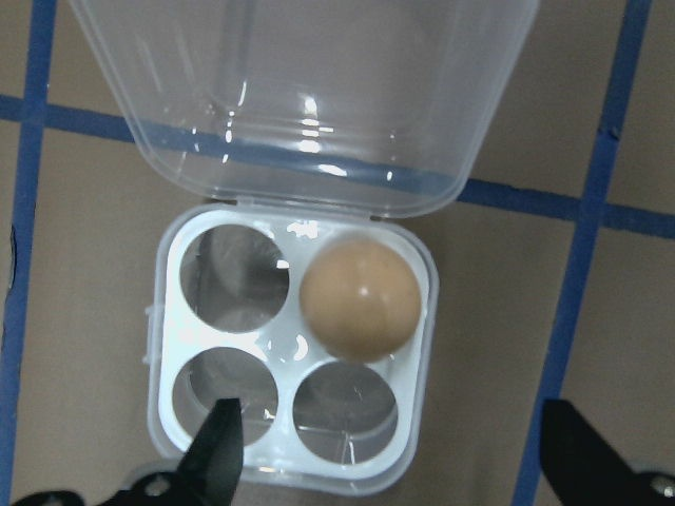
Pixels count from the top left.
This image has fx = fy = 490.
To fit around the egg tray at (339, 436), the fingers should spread 11.3cm.
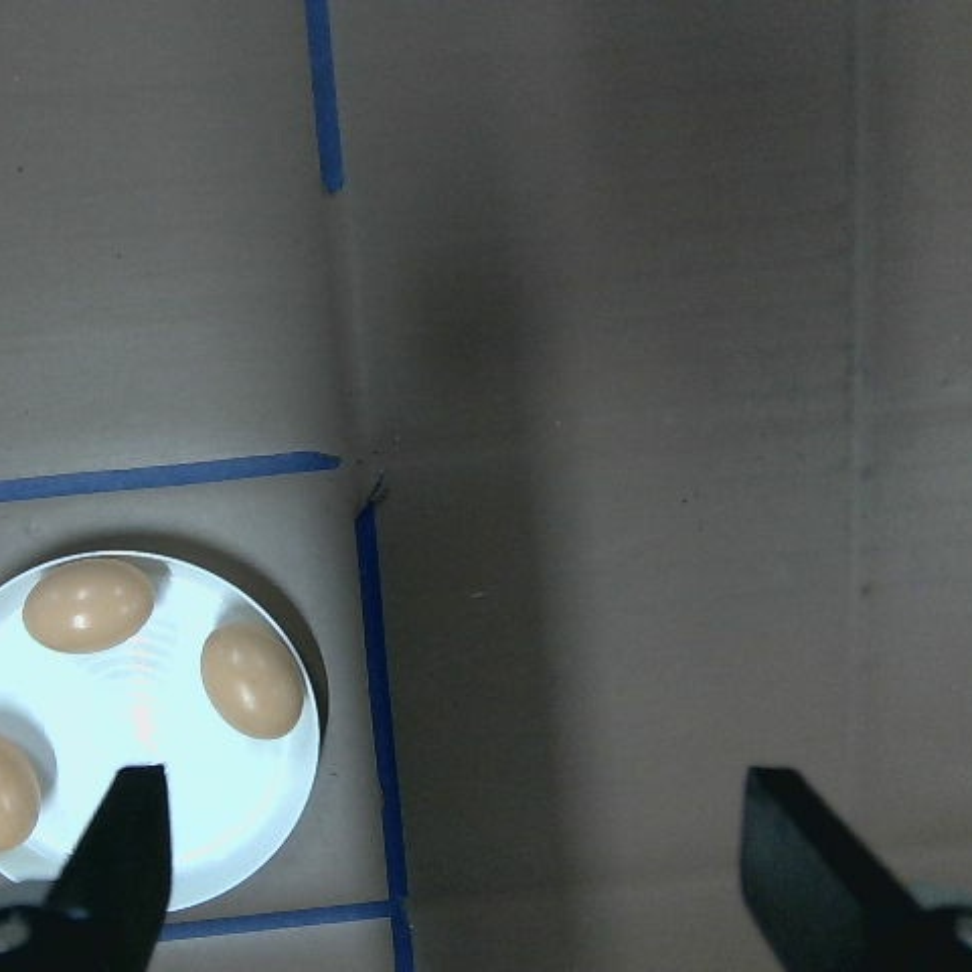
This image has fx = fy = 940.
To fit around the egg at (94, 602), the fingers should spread 5.6cm.
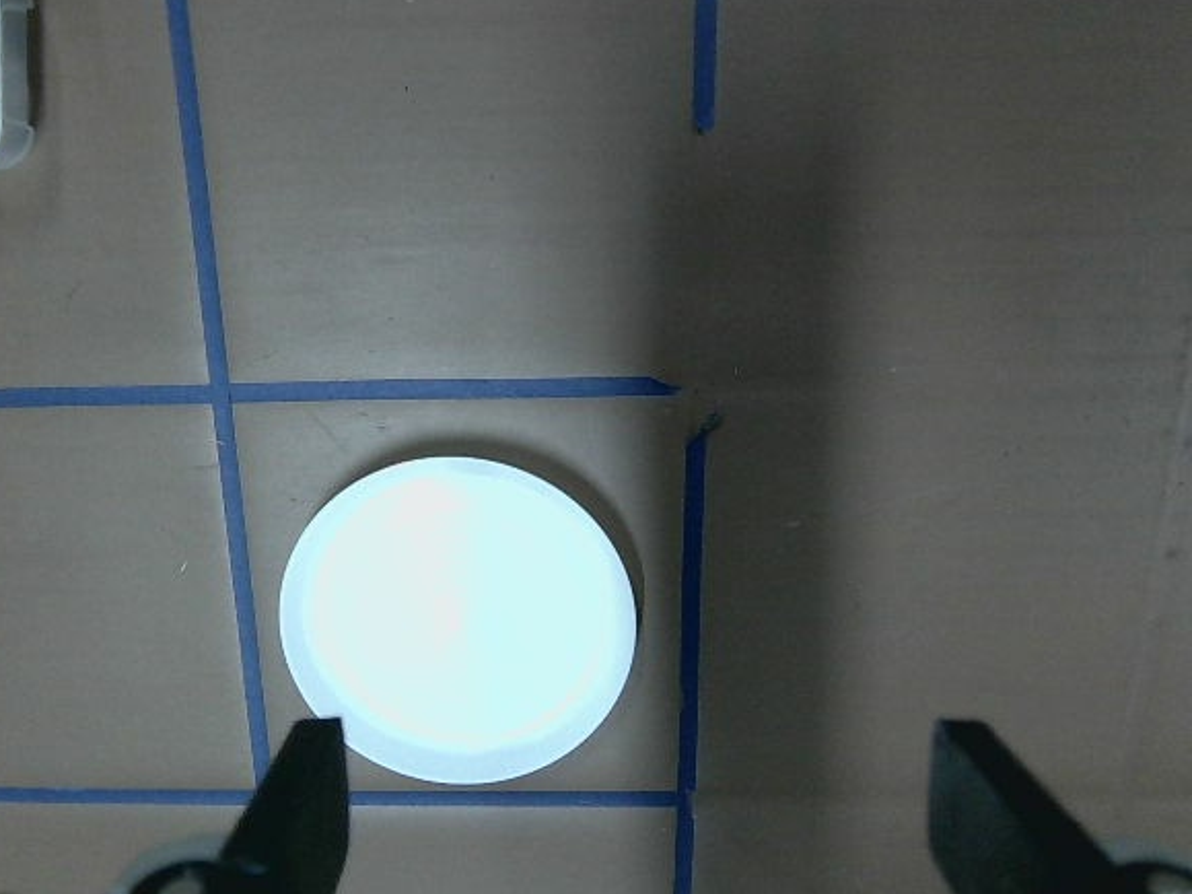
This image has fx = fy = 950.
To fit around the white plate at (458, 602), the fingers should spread 18.2cm.
